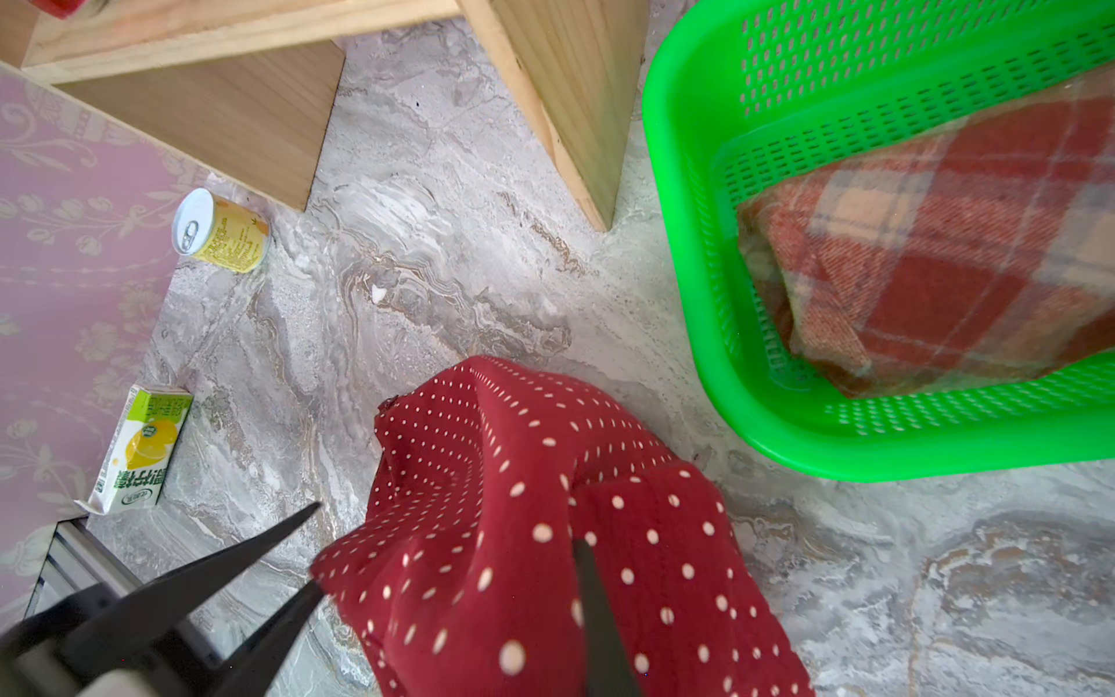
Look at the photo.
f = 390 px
[request] How wide must the gripper open to fit around the yellow can? Round it. Say it as you would aloud.
[reply] Seven centimetres.
[request] Depth estimate for the yellow can, please. Round it. Say it as you would aloud.
[reply] Forty-five centimetres.
[request] Depth reading at the cloth near (x=931, y=257)? Round it. Say it as you would aloud.
[reply] Nineteen centimetres.
